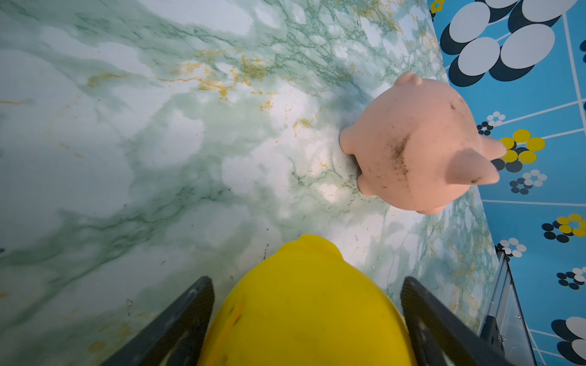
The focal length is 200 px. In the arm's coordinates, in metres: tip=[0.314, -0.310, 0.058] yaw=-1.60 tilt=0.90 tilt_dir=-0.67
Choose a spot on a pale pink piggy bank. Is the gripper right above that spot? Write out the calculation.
Pale pink piggy bank: pixel (416, 144)
Where the gripper would land: (256, 268)
Gap right in the picture ≈ 0.087 m
Gap up in the picture ≈ 0.078 m
Picture right, in the arm's axes = (cos(yaw), sin(yaw)) = (cos(-1.60), sin(-1.60)) = (-0.029, -1.000)
Picture up, in the arm's axes = (-sin(yaw), cos(yaw)) = (1.000, -0.029)
Move = gap right * picture right + gap up * picture up = 0.087 * (-0.029, -1.000) + 0.078 * (1.000, -0.029) = (0.075, -0.089) m
Target = tip + move = (0.314, -0.310) + (0.075, -0.089) = (0.389, -0.399) m
Length of the move = sqrt(0.075^2 + (-0.089)^2) = 0.116 m
Lined up (within 0.02 m)? 0.116 >= 0.02, so no
